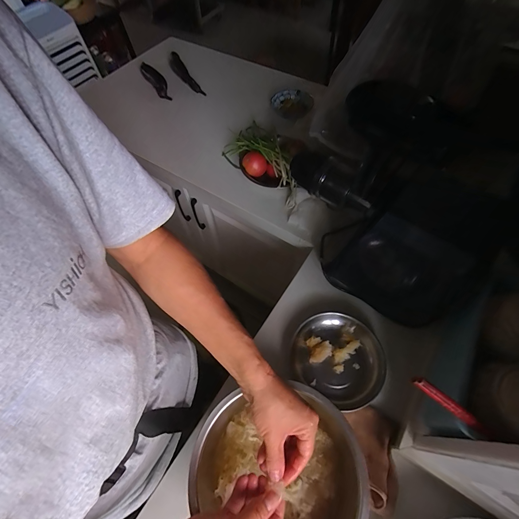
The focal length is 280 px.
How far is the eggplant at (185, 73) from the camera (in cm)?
90.2
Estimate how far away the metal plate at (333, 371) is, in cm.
49.9
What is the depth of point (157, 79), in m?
0.871
